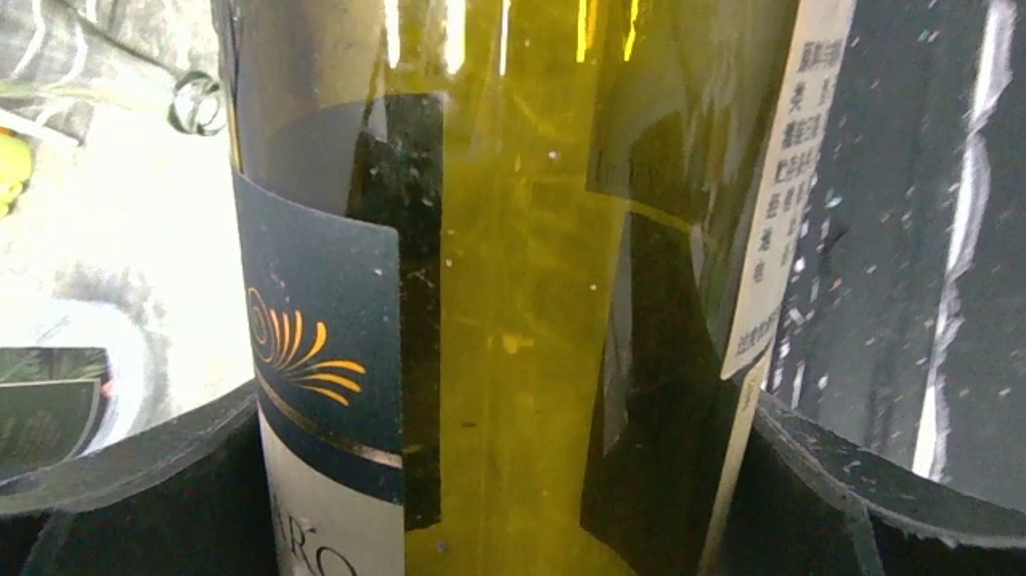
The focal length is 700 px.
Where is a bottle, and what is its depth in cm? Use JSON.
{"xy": [504, 71], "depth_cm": 5.7}
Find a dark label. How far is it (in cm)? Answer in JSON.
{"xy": [28, 393], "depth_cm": 30.7}
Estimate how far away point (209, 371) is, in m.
0.376
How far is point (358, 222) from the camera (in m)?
0.064
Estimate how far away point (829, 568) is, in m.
0.077
